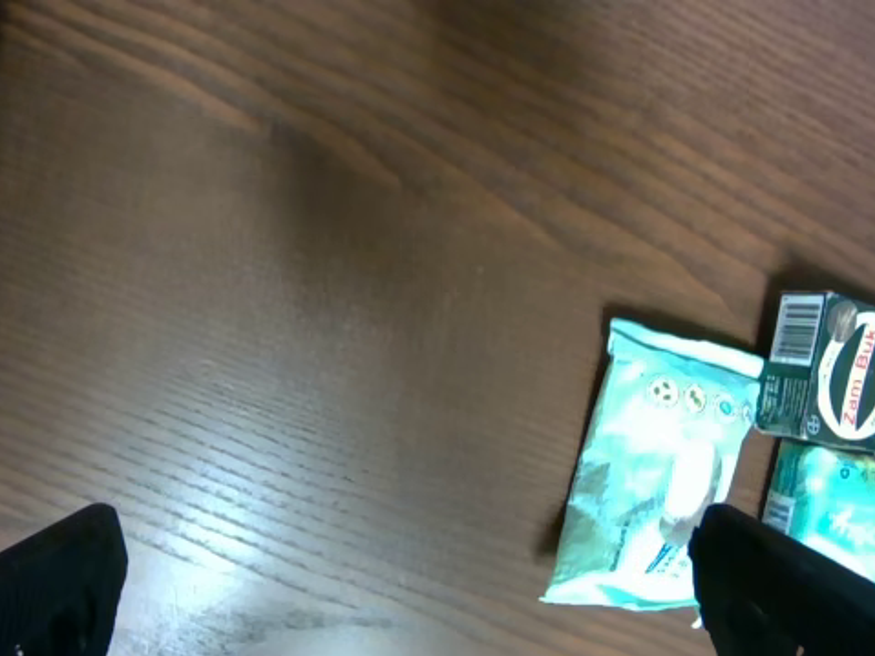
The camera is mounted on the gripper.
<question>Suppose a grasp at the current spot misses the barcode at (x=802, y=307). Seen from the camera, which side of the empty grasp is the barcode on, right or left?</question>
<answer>right</answer>
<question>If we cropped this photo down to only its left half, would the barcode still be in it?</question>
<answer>no</answer>
